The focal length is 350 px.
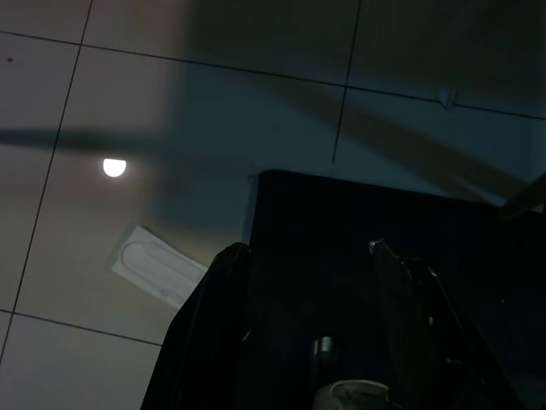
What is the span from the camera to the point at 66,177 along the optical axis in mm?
738

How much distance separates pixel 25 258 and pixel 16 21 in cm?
53.7

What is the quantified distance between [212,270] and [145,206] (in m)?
0.677

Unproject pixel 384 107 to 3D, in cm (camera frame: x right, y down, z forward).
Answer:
(23.3, -20.2, 72.8)

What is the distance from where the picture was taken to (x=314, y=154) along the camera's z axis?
0.719 m

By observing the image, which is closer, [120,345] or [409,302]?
[409,302]

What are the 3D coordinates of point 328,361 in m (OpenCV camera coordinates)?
(0.105, 0.296, 0.661)

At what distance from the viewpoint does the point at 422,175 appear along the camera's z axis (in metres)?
0.705

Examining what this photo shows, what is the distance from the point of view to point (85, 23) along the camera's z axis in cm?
79.6

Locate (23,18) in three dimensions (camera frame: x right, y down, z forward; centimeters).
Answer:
(-56.5, -42.3, 80.7)

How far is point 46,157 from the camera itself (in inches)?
29.41

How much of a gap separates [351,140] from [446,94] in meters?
0.224

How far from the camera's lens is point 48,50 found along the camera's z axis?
0.793 m

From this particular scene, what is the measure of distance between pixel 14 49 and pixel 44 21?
0.304ft

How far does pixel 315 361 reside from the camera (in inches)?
25.95

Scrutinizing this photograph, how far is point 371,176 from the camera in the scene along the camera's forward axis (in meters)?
0.709

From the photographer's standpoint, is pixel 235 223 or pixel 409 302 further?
pixel 235 223

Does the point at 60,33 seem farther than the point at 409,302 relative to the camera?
Yes

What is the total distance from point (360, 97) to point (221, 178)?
0.335m

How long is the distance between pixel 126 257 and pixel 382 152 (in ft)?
1.831

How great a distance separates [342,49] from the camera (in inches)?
29.61
